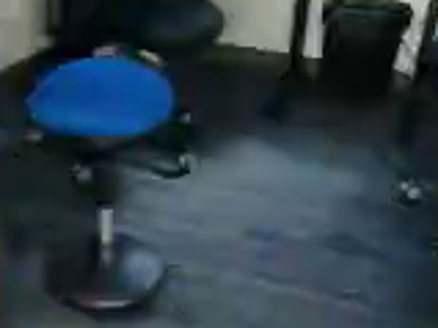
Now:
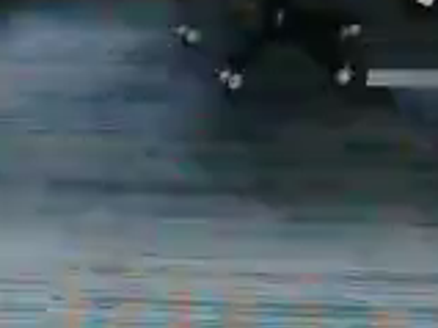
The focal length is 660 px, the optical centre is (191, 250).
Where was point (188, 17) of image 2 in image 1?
[412, 172]
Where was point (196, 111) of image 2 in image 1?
[410, 282]
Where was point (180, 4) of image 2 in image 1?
[403, 153]
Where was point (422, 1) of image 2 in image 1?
out of view
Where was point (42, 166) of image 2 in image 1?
[243, 311]
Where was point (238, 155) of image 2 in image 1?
out of view
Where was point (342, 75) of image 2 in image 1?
out of view
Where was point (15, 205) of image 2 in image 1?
out of view
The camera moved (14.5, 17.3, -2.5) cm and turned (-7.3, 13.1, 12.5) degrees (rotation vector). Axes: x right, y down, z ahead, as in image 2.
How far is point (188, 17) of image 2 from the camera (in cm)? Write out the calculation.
Match in image 1: (412, 172)
Lens distortion: small
Corrected for the turn = (412, 172) rotated by (7.3, -13.1, -12.5) degrees = (228, 61)
Disparity in y = 61 − 17 = 44 px
Pixels from centre = 61 − 250 = -189 px
Depth = (focal length × move down − pixels from centre × move ahead) ÷ disparity = (660 × 17.3 − (-189) × (-2.5)) ÷ 44 = (11418 − 472.5) ÷ 44 = 10945.5 ÷ 44 = 248.8 cm
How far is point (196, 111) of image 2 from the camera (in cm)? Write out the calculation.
Match in image 1: (410, 282)
Lens distortion: small
Corrected for the turn = (410, 282) rotated by (7.3, -13.1, -12.5) degrees = (246, 168)
Disparity in y = 168 − 111 = 57 px
Pixels from centre = 168 − 250 = -82 px
Depth = (focal length × move down − pixels from centre × move ahead) ÷ disparity = (660 × 17.3 − (-82) × (-2.5)) ÷ 57 = (11418 − 205) ÷ 57 = 11213 ÷ 57 = 196.7 cm
